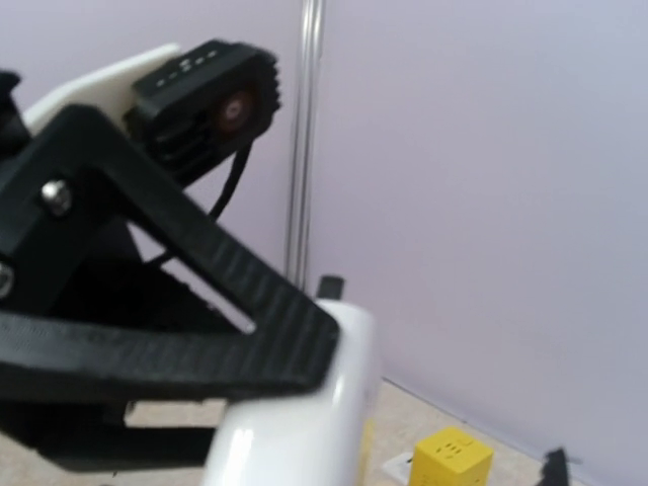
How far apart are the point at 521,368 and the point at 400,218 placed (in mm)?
287

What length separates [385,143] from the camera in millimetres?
798

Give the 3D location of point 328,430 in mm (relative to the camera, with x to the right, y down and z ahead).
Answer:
(2, 31, 82)

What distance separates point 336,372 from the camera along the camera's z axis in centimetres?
8.7

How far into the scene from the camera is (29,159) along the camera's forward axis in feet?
0.308

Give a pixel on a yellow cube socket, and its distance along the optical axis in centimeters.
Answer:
(451,457), 46.5 centimeters

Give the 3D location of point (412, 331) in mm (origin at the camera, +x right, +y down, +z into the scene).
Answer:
(145, 137, 787)

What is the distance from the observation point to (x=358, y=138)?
2.762 feet

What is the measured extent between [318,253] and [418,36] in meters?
0.417

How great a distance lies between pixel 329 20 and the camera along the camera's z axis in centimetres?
86.9

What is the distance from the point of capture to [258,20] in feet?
2.711

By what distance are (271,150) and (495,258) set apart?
0.443 m

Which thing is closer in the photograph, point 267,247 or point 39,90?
point 39,90

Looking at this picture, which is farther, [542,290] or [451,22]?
[451,22]

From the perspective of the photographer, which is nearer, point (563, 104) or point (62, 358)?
point (62, 358)

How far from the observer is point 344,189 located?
2.879ft

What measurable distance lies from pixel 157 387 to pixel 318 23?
897 millimetres

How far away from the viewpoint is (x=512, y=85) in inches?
24.56
